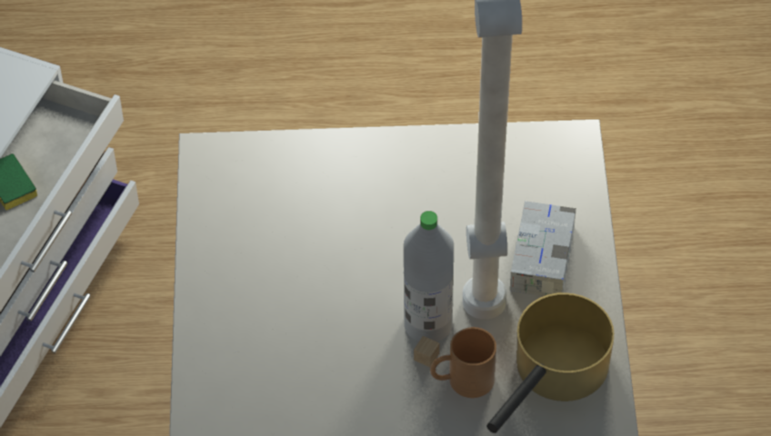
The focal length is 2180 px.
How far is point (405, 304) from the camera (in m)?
3.867
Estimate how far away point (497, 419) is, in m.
3.671
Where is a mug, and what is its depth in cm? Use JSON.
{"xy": [470, 362], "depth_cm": 388.5}
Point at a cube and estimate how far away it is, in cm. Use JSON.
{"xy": [426, 351], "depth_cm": 386.4}
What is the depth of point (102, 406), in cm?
472.2
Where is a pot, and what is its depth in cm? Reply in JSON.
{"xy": [559, 351], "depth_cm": 389.7}
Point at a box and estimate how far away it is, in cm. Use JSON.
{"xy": [542, 249], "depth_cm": 397.0}
